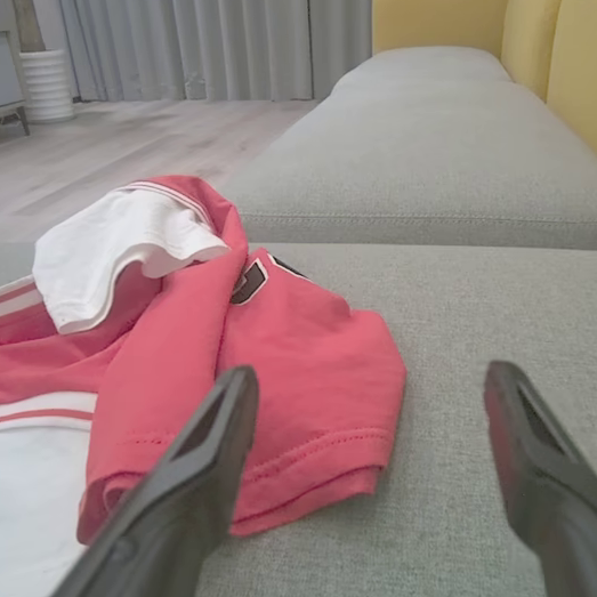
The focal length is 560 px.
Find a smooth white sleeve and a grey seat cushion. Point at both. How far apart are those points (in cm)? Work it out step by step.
Smooth white sleeve: at (136, 226), depth ≈ 32.0 cm
Grey seat cushion: at (440, 163), depth ≈ 73.4 cm
Gap across the image ≈ 28.2 cm
Depth gap = 73.4 - 32.0 = 41.4 cm
Total distance = √(gap across the image² + depth gap²) = √(28.2² + 41.4²) = 50.1 cm
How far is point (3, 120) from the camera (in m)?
3.082
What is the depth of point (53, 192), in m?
1.974
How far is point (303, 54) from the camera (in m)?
3.576
